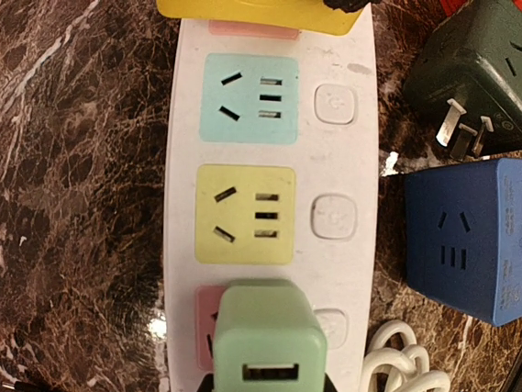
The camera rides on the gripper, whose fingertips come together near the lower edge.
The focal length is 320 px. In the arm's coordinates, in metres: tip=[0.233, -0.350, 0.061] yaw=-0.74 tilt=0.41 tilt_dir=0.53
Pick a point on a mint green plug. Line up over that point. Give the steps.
Mint green plug: pixel (271, 341)
Spot straight below the gripper: (275, 388)
Offset right in the picture: about -0.004 m
Offset up in the picture: about 0.030 m
Picture right, in the arm's axes = (cos(yaw), sin(yaw)) = (cos(-0.74), sin(-0.74)) = (0.738, -0.674)
Picture up, in the arm's axes = (-sin(yaw), cos(yaw)) = (0.674, 0.738)
Move = offset right * picture right + offset up * picture up = -0.004 * (0.738, -0.674) + 0.030 * (0.674, 0.738) = (0.017, 0.025) m
New position = tip + move = (0.233, -0.350) + (0.017, 0.025) = (0.250, -0.325) m
Distance to move = sqrt(0.017^2 + 0.025^2) = 0.030 m
Already lined up (within 0.02 m)? 0.030 >= 0.02, so no
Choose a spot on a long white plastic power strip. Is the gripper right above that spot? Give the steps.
Long white plastic power strip: pixel (332, 156)
Spot straight below the gripper: (275, 388)
Offset right in the picture: about 0.023 m
Offset up in the picture: about 0.077 m
Picture right, in the arm's axes = (cos(yaw), sin(yaw)) = (cos(-0.74), sin(-0.74)) = (0.738, -0.674)
Picture up, in the arm's axes = (-sin(yaw), cos(yaw)) = (0.674, 0.738)
Move = offset right * picture right + offset up * picture up = 0.023 * (0.738, -0.674) + 0.077 * (0.674, 0.738) = (0.069, 0.041) m
New position = tip + move = (0.233, -0.350) + (0.069, 0.041) = (0.302, -0.309) m
Distance to move = sqrt(0.069^2 + 0.041^2) = 0.080 m
Lined up (within 0.02 m)? 0.080 >= 0.02, so no
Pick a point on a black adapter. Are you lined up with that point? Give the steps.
Black adapter: pixel (484, 71)
Spot straight below the gripper: (275, 388)
Offset right in the picture: about 0.079 m
Offset up in the picture: about 0.109 m
Picture right, in the arm's axes = (cos(yaw), sin(yaw)) = (cos(-0.74), sin(-0.74)) = (0.738, -0.674)
Picture up, in the arm's axes = (-sin(yaw), cos(yaw)) = (0.674, 0.738)
Move = offset right * picture right + offset up * picture up = 0.079 * (0.738, -0.674) + 0.109 * (0.674, 0.738) = (0.132, 0.027) m
New position = tip + move = (0.233, -0.350) + (0.132, 0.027) = (0.365, -0.323) m
Distance to move = sqrt(0.132^2 + 0.027^2) = 0.135 m
Lined up (within 0.02 m)? 0.135 >= 0.02, so no
